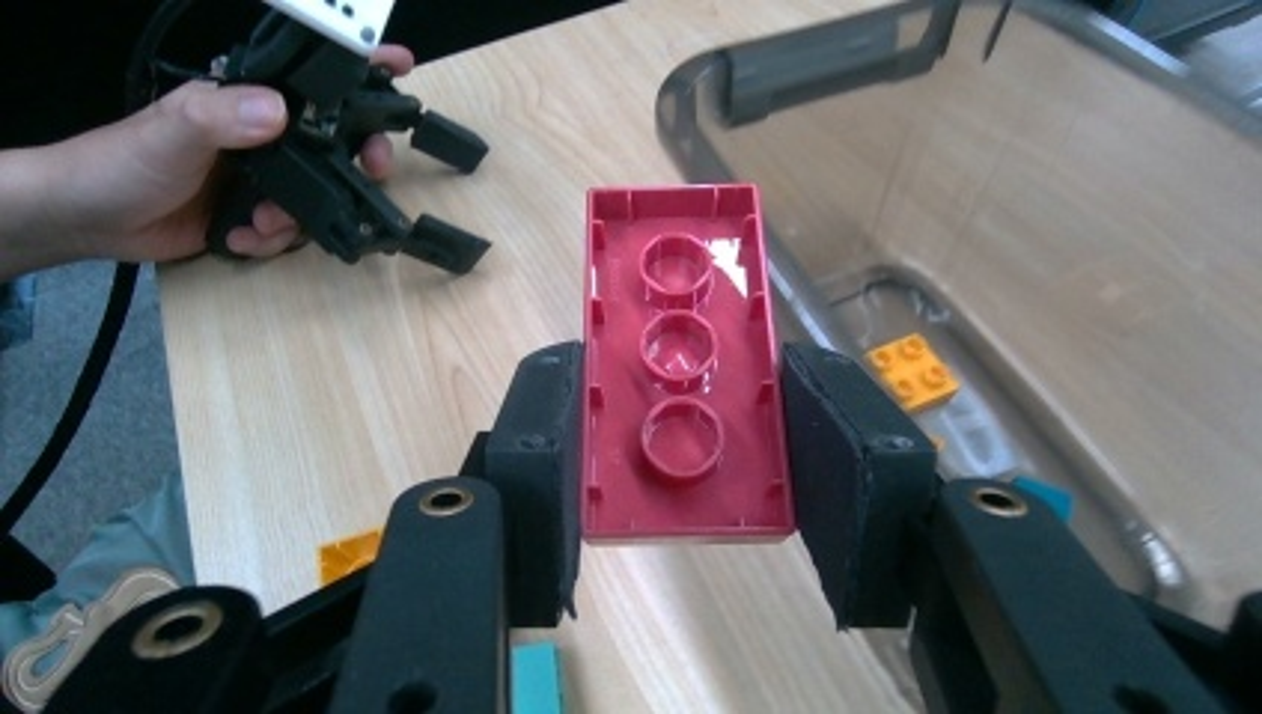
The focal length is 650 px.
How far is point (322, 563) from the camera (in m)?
0.236
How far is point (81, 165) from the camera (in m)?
0.280
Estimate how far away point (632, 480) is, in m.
0.097
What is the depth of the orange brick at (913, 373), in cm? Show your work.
True size ≈ 3.3 cm
Opposite edges: (890, 342), (937, 404)
Size in the image = √((937 − 890)² + (404 − 342)²) = 78 px
Depth = focal length × true size / size in the image = 650 × 3.3 / 78 = 27.5 cm
